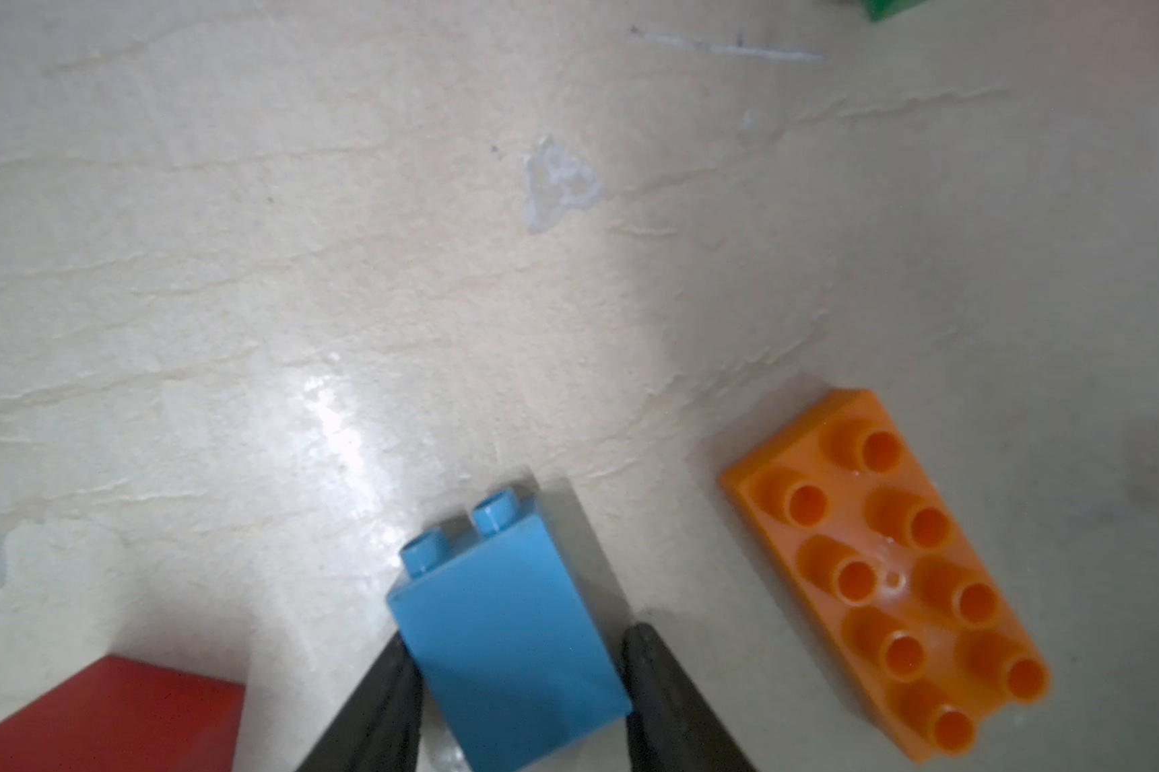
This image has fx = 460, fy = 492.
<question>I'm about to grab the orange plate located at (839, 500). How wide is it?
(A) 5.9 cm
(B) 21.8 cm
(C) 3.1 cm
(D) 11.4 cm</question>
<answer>(C) 3.1 cm</answer>
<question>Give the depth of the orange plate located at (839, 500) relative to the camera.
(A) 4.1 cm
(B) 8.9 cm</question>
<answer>(B) 8.9 cm</answer>
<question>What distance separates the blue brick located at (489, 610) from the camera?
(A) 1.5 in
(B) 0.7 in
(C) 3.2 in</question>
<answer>(C) 3.2 in</answer>
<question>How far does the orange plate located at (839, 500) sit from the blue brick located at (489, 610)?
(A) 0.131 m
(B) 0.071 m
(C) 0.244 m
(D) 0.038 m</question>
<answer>(B) 0.071 m</answer>
